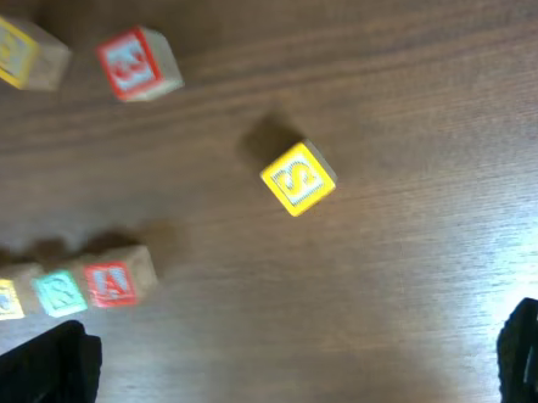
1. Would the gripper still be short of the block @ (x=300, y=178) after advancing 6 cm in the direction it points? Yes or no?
yes
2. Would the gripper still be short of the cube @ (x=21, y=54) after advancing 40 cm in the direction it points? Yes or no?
no
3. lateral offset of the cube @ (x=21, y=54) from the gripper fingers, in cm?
left: 14.8 cm
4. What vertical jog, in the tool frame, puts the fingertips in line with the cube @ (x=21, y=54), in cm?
up: 5.5 cm
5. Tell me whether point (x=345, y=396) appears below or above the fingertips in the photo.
below
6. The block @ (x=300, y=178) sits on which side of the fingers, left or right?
right
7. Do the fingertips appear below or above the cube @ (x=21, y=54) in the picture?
below
